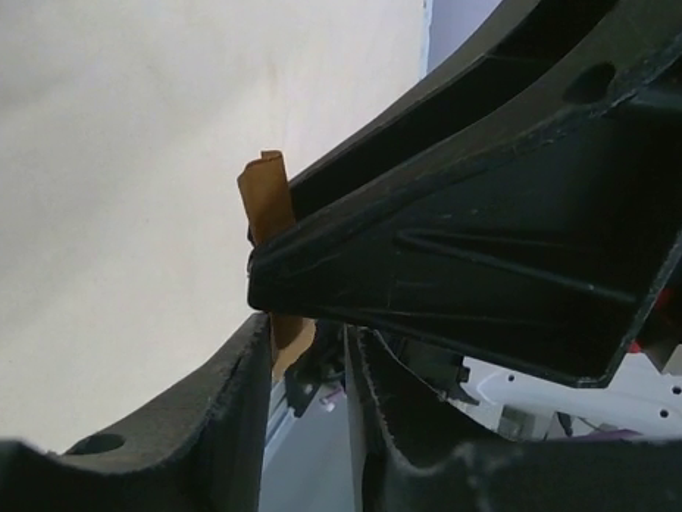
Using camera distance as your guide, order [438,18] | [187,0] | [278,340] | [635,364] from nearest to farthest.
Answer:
[278,340]
[187,0]
[635,364]
[438,18]

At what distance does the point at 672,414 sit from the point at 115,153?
15.01 inches

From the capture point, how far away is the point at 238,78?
1.024ft

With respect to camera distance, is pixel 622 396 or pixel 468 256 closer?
pixel 468 256

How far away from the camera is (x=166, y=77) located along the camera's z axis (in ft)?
0.850

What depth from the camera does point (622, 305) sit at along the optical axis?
11.5cm

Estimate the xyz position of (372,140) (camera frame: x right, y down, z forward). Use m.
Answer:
(0.007, -0.027, 0.134)

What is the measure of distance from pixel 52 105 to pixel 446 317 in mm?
167

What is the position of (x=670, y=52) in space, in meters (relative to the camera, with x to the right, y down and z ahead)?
(0.051, -0.031, 0.086)

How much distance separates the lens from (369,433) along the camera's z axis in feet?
0.273

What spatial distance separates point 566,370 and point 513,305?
0.056ft

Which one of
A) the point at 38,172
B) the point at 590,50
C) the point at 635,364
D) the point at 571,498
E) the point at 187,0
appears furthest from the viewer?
the point at 635,364

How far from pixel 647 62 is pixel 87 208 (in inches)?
8.50

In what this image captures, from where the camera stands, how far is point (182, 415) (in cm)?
8.4

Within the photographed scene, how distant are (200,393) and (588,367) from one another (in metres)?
0.081

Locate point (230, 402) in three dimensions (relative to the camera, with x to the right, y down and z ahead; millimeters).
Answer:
(-17, 23, 91)

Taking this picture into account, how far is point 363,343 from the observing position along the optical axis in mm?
118

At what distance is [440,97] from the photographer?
130mm

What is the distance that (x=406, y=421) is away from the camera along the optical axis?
3.16 inches

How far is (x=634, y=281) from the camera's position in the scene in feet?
0.369

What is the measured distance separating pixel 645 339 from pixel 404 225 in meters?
0.059

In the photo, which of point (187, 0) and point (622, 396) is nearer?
point (187, 0)

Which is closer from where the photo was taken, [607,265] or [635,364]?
[607,265]
